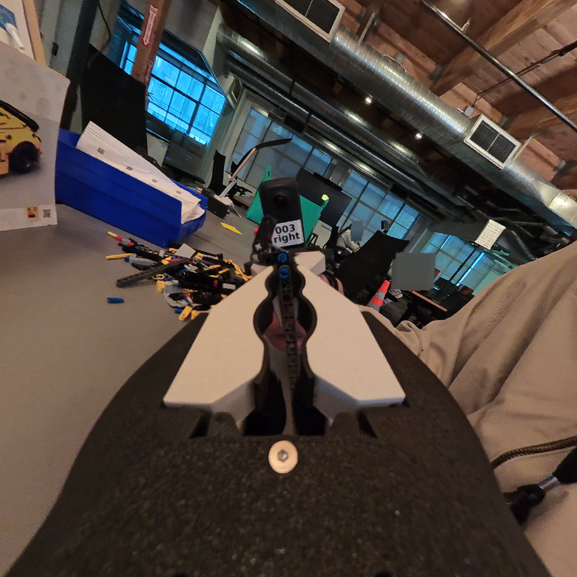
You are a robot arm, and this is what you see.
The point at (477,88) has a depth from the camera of 3.31 m.
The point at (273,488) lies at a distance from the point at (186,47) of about 6.56 m.
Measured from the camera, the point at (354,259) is 1.50 m away.
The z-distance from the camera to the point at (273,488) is 0.05 m.
